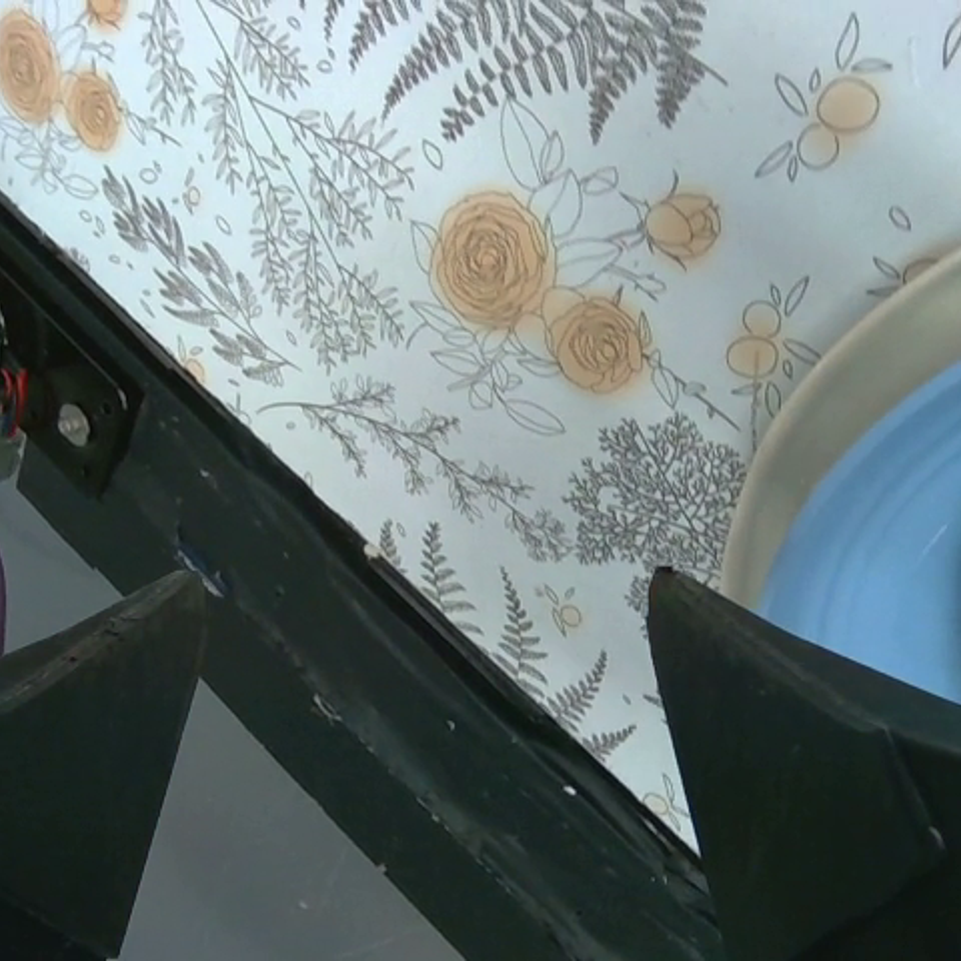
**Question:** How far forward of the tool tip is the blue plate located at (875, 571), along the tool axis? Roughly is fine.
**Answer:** 0.03 m.

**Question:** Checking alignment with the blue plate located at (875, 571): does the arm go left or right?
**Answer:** Right.

